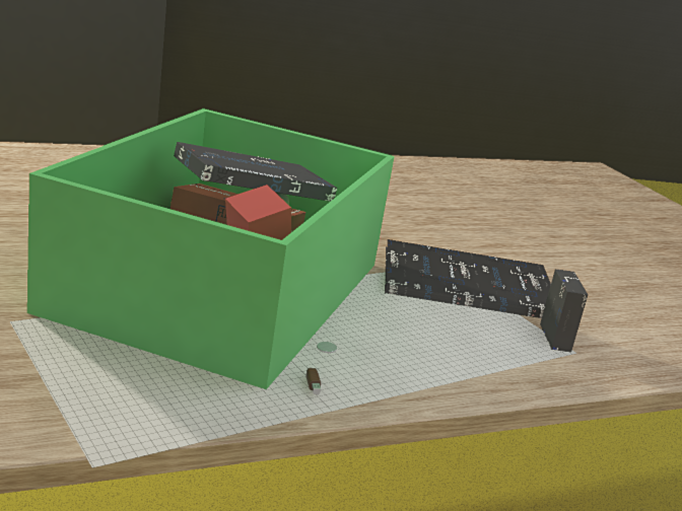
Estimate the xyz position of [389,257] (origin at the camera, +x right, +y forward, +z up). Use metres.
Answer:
(0.072, 1.295, -0.002)

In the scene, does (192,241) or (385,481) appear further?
(385,481)

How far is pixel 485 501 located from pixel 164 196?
98.6cm

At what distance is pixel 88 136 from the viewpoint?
2.638 metres

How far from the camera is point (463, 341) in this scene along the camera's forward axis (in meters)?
1.112

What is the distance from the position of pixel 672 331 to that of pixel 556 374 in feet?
0.903

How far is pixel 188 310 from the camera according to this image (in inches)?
36.92

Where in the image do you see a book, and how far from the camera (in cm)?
(466, 279), 126.2 cm

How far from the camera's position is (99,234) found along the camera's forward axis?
943mm

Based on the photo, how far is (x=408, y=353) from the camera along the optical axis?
1060mm

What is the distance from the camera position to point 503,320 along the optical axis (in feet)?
3.889

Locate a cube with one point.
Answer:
(260,213)

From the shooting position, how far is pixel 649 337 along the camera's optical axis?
120.9 cm

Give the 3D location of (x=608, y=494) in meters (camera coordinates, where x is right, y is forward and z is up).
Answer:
(0.585, 1.886, -0.523)

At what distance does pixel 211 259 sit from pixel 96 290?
0.152 meters

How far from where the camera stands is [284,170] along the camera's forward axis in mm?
1163

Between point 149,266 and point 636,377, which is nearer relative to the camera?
point 149,266

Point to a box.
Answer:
(563, 310)

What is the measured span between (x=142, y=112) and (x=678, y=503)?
1836mm
